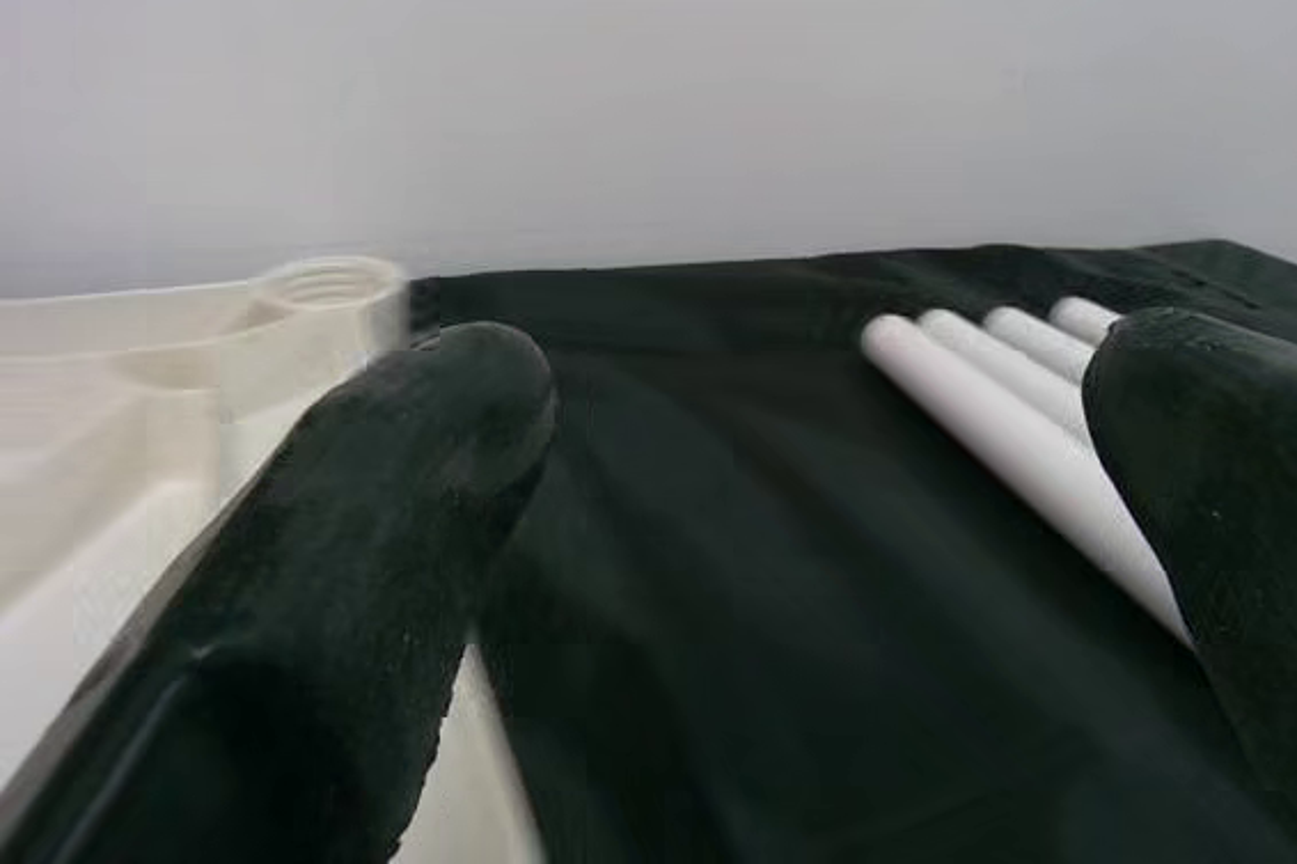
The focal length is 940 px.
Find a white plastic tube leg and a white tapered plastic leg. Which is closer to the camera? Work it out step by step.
White plastic tube leg: pixel (1020, 445), depth ≈ 35.6 cm
White tapered plastic leg: pixel (1036, 338), depth ≈ 44.7 cm
Comparison: 35.6 < 44.7
Closer: white plastic tube leg
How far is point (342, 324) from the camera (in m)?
0.39
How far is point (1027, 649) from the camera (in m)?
0.28
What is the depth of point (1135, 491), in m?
0.09
